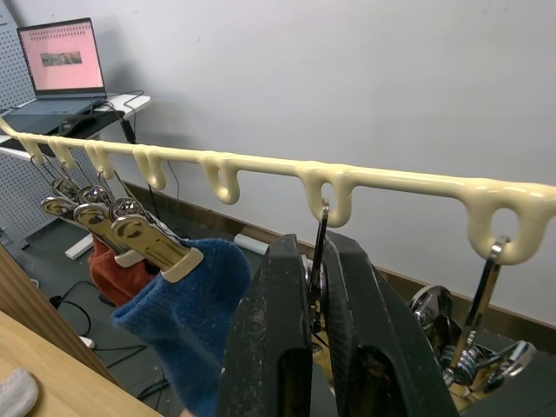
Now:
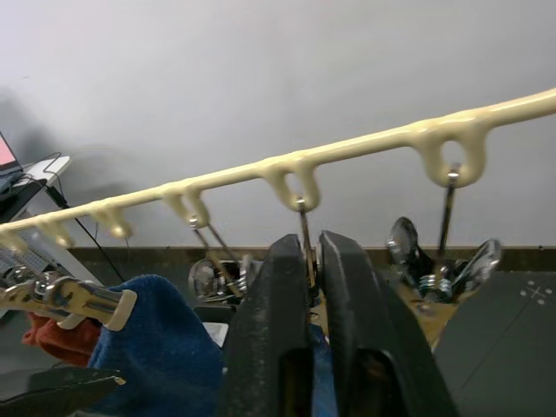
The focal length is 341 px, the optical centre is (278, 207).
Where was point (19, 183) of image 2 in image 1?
[100, 109]
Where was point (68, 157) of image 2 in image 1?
[149, 98]
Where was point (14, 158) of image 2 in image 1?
[102, 84]
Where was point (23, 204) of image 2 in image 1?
[98, 129]
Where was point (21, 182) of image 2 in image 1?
[102, 108]
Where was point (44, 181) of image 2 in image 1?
[122, 113]
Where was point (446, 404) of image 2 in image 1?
on the gripper
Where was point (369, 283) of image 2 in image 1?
on the gripper
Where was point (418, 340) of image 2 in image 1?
on the gripper
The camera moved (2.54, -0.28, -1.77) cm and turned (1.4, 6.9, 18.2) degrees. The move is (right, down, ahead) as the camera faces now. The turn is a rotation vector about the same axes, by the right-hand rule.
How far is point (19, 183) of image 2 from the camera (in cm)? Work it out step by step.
In image 1: (100, 109)
Lens distortion: small
Without the rotation = (100, 109) rotated by (-1.4, -6.9, -18.2) degrees = (23, 182)
Disparity in x = 23 - 19 = 4 px, too small to triangulate
Depth by eye ≈ 97.3 cm
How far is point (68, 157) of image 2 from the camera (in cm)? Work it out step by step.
In image 1: (149, 98)
Lens distortion: small
Without the rotation = (149, 98) rotated by (-1.4, -6.9, -18.2) degrees = (73, 155)
Disparity in x = 73 - 68 = 5 px, too small to triangulate
Depth by eye ≈ 99.7 cm
